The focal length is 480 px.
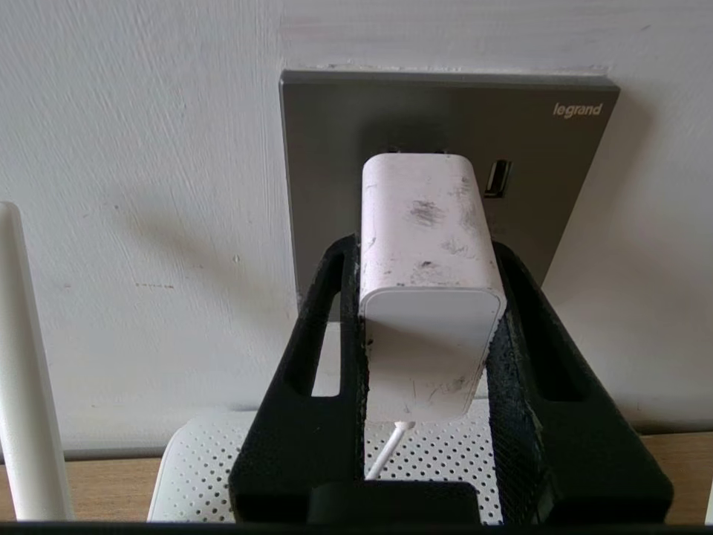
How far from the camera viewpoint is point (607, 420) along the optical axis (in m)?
0.073

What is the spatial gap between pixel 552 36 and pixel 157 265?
139mm

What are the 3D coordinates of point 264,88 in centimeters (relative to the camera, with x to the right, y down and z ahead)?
(-2.4, -4.6, 12.7)

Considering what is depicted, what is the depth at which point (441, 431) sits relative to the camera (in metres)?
0.217

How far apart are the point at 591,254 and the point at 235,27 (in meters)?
0.136

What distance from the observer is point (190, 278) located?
6.76 inches

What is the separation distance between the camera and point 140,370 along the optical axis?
205 mm

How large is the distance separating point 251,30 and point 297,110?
2.1 cm

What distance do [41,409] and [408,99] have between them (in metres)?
0.135

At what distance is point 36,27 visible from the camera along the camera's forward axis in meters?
0.117

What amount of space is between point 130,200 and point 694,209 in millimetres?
184

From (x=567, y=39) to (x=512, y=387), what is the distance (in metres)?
0.090

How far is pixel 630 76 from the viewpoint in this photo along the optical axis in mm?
127

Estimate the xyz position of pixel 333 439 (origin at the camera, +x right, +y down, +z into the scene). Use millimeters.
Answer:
(-3, 26, 74)

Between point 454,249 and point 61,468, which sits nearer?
point 454,249

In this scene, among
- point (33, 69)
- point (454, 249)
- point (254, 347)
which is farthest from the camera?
point (254, 347)

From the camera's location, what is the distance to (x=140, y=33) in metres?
0.118

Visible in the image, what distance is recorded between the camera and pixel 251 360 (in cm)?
20.3

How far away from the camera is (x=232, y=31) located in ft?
0.386

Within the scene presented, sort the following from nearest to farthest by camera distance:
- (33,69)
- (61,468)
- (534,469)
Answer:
1. (534,469)
2. (33,69)
3. (61,468)

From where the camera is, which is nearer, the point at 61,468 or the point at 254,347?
the point at 61,468

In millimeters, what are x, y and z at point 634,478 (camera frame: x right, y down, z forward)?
(39, 30, 65)

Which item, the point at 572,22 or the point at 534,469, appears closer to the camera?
the point at 534,469
